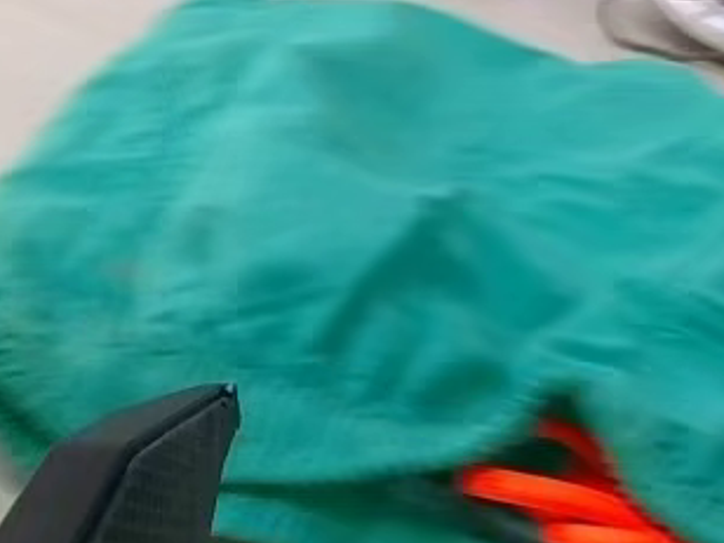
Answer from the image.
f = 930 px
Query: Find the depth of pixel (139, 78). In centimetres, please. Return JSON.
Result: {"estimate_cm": 29.3}
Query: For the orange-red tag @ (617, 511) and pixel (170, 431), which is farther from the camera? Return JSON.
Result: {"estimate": "orange-red tag @ (617, 511)"}
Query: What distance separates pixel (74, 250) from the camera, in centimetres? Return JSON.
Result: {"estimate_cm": 20.7}
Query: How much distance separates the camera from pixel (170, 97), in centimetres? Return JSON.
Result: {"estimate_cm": 28.1}
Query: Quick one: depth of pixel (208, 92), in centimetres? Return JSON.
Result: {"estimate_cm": 27.9}
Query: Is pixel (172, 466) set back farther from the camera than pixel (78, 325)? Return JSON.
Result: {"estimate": false}
